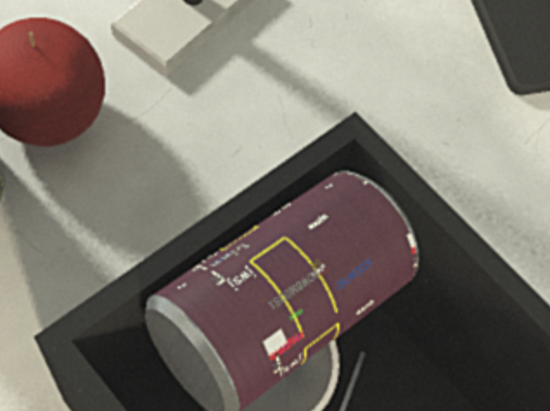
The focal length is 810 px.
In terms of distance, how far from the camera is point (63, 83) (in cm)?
48.3

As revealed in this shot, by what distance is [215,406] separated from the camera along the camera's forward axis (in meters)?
0.359

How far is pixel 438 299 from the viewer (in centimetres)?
44.8

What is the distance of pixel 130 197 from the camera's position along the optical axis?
0.526m

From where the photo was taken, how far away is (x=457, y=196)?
21.96 inches

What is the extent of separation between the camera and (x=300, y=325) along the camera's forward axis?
35.4 cm

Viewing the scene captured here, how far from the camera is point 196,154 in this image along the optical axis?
0.548m

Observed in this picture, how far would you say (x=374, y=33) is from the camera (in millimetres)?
614
